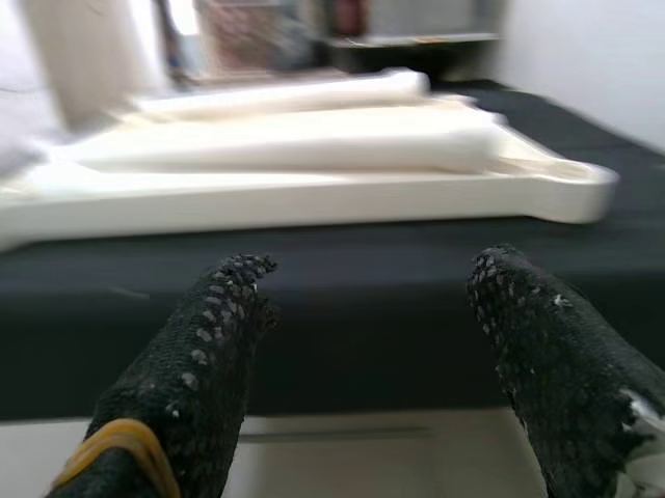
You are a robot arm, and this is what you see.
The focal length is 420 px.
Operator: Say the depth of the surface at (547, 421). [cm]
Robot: That's 6.8 centimetres.
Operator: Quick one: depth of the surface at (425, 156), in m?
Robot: The camera is 0.365 metres from the surface at (425, 156).
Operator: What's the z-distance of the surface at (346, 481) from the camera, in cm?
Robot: 76.9 centimetres or so.
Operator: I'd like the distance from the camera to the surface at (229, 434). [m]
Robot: Around 0.069 metres.
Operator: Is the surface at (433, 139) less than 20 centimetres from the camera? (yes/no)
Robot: No
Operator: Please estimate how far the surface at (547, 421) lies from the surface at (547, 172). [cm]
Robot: That's roughly 34.3 centimetres.
